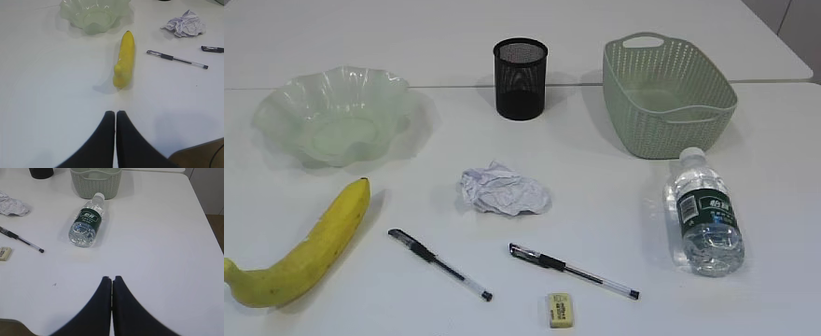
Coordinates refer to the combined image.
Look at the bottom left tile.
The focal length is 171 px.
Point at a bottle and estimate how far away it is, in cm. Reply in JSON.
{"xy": [87, 223], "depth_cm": 39.9}
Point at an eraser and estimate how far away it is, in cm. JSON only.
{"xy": [4, 253], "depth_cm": 38.8}
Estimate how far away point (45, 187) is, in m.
0.58
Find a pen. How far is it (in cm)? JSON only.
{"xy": [21, 240], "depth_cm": 42.5}
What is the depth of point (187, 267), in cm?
39.7
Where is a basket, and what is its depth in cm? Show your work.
Location: (96, 182)
Edge pixels: (73, 183), (119, 183)
Span in the image = 119 - 73 = 46 px
Actual span: about 13.9 cm
Depth = focal length * actual span / span in the image = 171 * 13.9 / 46 = 51.7 cm
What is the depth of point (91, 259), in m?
0.40
